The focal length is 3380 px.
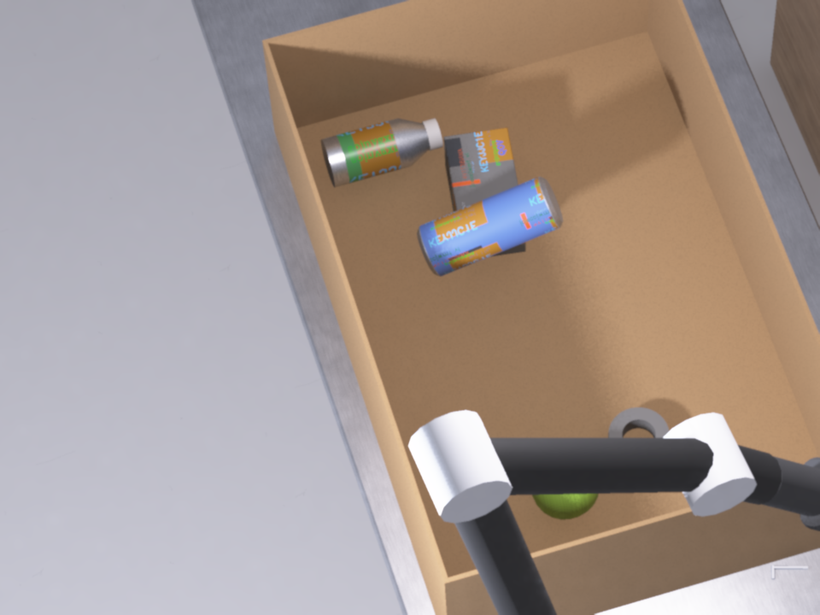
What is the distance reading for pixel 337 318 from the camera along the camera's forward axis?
329.9 cm

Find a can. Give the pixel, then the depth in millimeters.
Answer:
(489, 226), 3228 millimeters

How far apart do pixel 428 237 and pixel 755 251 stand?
31.4 cm

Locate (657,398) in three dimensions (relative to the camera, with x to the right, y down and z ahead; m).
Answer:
(0.238, 0.088, 3.256)

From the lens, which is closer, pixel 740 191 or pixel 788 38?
pixel 740 191

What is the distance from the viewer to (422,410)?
325.9 cm

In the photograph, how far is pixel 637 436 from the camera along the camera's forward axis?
323.7 centimetres

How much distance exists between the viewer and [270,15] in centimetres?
348.5

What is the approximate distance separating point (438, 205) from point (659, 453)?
81.4cm

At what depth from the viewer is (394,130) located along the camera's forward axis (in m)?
3.35

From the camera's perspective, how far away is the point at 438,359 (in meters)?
3.29

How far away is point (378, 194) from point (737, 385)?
411 millimetres

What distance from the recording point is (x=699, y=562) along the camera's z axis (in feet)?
10.24

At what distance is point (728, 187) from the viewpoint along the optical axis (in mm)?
3283

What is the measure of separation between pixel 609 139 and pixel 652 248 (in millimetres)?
133

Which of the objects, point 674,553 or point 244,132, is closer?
point 674,553

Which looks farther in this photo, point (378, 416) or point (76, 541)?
point (76, 541)

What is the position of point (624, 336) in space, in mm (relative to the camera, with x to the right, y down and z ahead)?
(209, 29, 3289)
